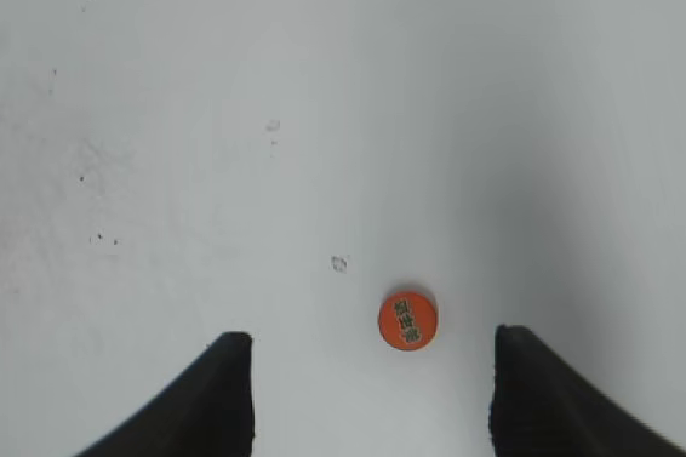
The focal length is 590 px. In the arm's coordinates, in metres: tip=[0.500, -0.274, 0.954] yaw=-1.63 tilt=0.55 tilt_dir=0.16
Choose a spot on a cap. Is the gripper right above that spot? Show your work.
Cap: at (407, 319)
Where the gripper would land: (412, 343)
Error right in the picture: about -0.002 m
Error up in the picture: about 0.011 m
Picture right, in the arm's axes = (cos(yaw), sin(yaw)) = (cos(-1.63), sin(-1.63)) = (-0.059, -0.998)
Picture up, in the arm's axes = (-sin(yaw), cos(yaw)) = (0.998, -0.059)
Move = error right * picture right + error up * picture up = -0.002 * (-0.059, -0.998) + 0.011 * (0.998, -0.059) = (0.011, 0.001) m
New position = tip + move = (0.500, -0.274) + (0.011, 0.001) = (0.511, -0.273) m
Distance to move = sqrt(0.011^2 + 0.001^2) = 0.011 m
Lined up (within 0.02 m)? 0.011 < 0.02, so yes
